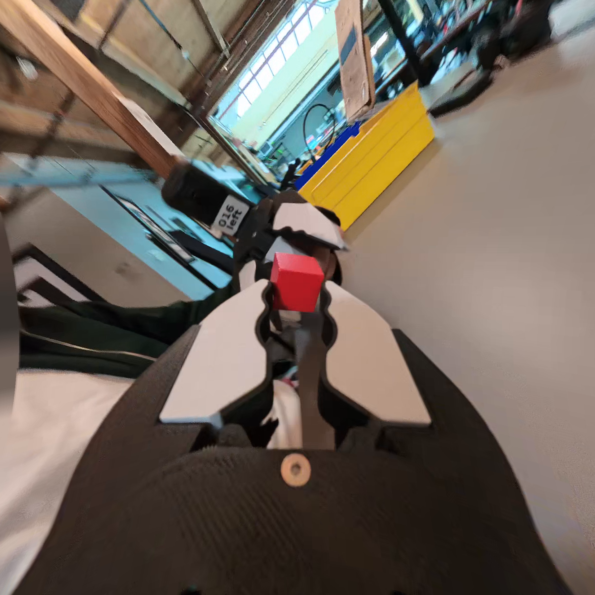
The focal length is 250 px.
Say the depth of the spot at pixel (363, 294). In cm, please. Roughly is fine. 30 cm
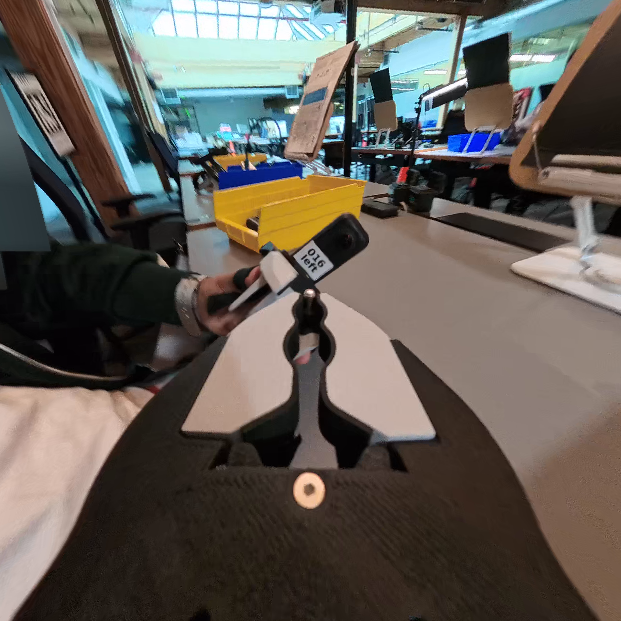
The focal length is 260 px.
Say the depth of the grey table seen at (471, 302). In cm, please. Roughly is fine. 36 cm
